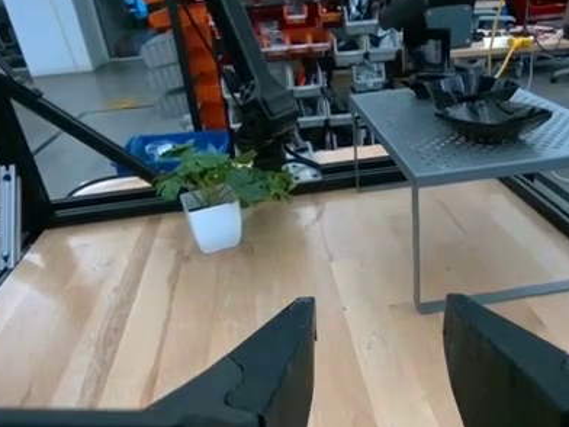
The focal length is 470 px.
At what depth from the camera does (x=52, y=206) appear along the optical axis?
76.9 cm

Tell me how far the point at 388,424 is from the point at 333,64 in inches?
83.72

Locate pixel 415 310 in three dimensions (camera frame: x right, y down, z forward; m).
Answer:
(0.139, 0.101, 0.478)

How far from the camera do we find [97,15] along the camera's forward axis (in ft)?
16.872

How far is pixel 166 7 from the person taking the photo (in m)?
2.608

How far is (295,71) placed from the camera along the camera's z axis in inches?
91.84

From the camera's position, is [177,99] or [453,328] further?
[177,99]

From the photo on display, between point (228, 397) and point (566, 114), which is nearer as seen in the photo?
point (228, 397)

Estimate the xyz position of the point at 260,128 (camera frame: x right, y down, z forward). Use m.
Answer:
(-0.033, -0.125, 0.709)

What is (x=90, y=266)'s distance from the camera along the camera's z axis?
642 mm

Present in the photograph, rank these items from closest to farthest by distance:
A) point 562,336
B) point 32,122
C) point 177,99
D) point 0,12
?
1. point 562,336
2. point 177,99
3. point 32,122
4. point 0,12

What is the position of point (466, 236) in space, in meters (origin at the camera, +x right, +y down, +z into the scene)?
(0.240, 0.029, 0.595)

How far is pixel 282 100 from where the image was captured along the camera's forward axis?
2.339ft

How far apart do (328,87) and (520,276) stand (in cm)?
198.2

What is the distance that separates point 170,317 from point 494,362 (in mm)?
485

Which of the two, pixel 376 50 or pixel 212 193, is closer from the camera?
pixel 212 193

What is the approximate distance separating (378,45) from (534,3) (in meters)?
2.329

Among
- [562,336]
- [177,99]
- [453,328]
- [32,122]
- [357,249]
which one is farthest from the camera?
[32,122]

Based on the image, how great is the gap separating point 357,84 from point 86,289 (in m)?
1.945

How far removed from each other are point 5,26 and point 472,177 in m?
5.645

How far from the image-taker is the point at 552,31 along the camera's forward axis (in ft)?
7.609

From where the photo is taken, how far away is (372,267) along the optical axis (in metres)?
0.557

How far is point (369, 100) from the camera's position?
644 mm
